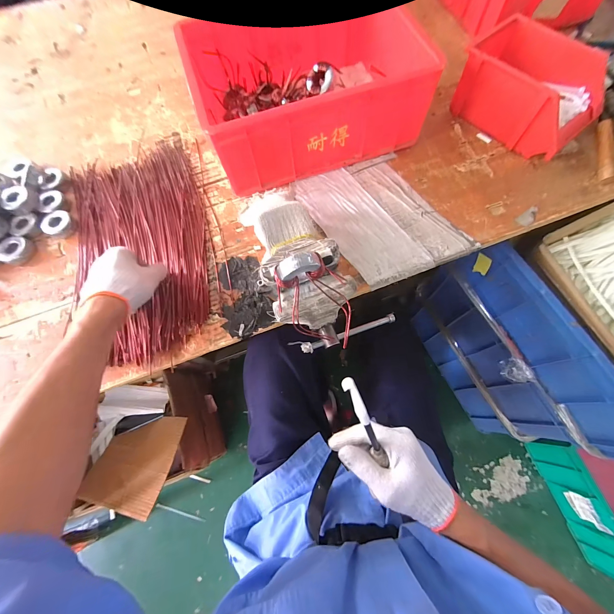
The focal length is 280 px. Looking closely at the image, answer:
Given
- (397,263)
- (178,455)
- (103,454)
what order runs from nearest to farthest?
(397,263) → (178,455) → (103,454)

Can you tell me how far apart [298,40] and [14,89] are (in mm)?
684

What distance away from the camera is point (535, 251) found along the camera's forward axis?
1.906 feet

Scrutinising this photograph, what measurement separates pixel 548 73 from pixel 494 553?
0.809m

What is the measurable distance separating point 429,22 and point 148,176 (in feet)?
2.698

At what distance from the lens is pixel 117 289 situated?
0.359m

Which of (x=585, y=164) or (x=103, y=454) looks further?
(x=103, y=454)

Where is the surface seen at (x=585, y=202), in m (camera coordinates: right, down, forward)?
(0.529, -0.197, 0.521)

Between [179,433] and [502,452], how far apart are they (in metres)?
1.116

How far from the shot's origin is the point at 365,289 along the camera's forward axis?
476 mm

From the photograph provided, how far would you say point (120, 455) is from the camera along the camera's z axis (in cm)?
82.6

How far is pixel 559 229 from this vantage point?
1.826ft

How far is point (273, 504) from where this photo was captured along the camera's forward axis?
45.5 cm

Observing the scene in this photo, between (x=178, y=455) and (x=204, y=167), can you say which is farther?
(x=178, y=455)

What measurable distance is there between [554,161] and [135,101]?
919 mm

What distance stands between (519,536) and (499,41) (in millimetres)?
1389

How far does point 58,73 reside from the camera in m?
0.704

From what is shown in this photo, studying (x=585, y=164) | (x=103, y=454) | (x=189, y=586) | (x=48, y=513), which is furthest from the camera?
(x=189, y=586)

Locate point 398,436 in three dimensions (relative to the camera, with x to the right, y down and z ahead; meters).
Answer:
(0.106, 0.152, 0.318)

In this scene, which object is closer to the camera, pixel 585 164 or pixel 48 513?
pixel 48 513

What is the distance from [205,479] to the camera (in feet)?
3.466

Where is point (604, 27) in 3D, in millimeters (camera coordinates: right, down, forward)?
(736, -689, 685)

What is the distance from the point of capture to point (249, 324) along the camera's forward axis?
1.529 feet
